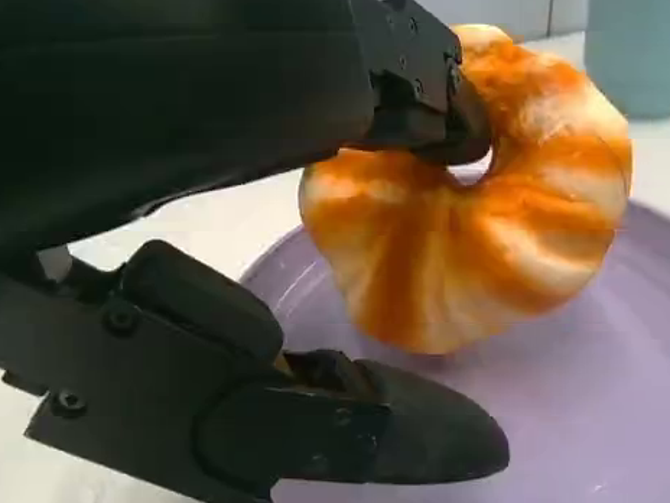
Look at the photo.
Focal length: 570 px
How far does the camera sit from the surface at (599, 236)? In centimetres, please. about 15 cm
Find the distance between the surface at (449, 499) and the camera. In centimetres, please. about 18 cm
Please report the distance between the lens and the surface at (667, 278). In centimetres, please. about 22 cm
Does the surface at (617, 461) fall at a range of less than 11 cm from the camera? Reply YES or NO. NO
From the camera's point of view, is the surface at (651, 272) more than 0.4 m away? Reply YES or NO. NO
